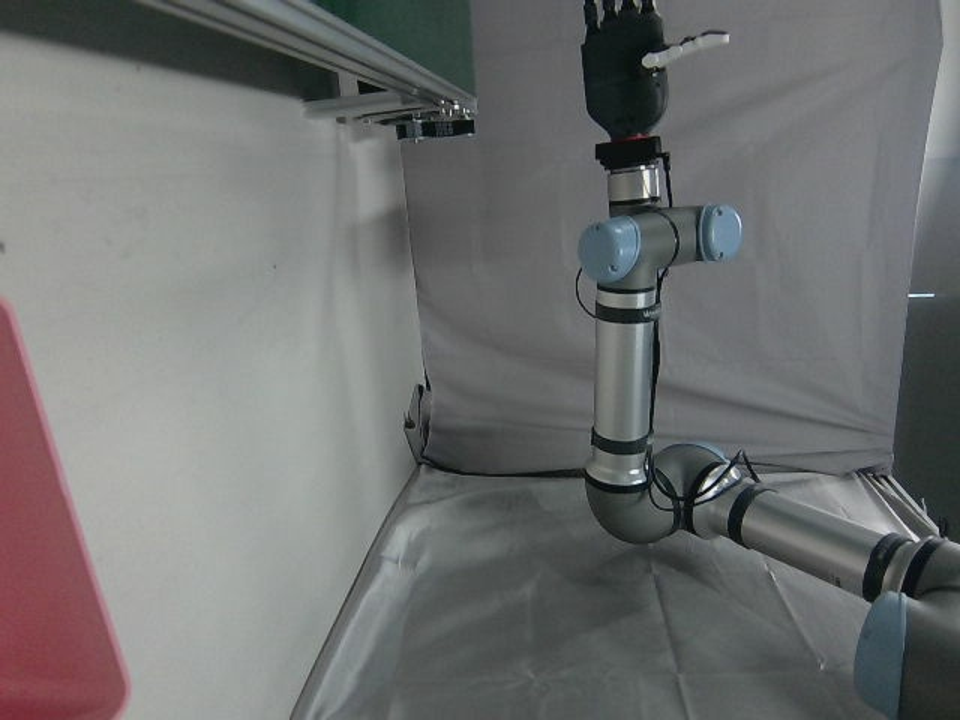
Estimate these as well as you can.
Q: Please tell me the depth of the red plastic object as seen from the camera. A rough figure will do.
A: Estimated at 374 millimetres.
